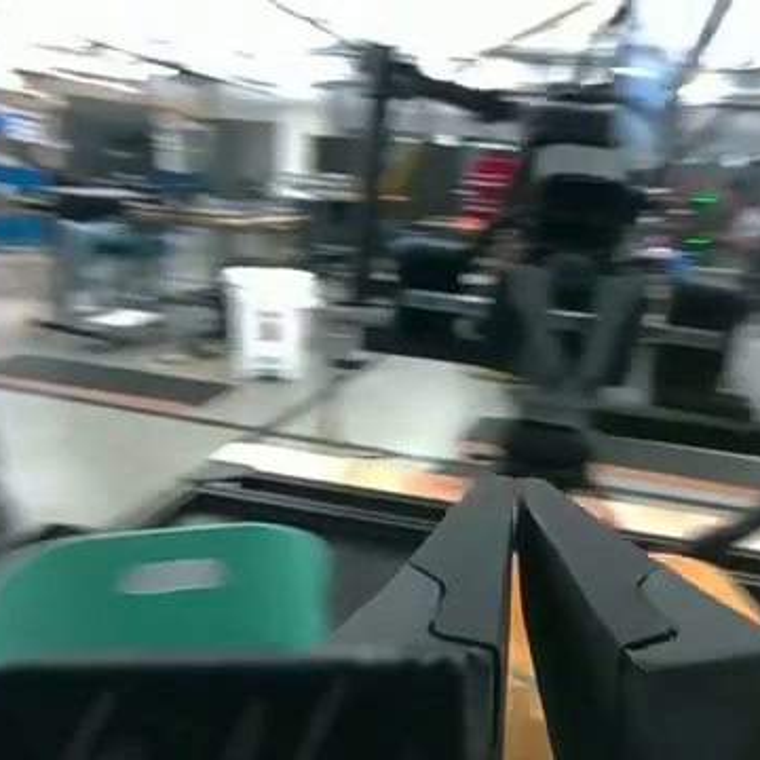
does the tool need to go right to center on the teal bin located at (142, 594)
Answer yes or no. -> no
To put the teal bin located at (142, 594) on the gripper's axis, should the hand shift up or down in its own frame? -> down
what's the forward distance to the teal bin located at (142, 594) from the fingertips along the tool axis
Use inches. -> ~10.4 inches
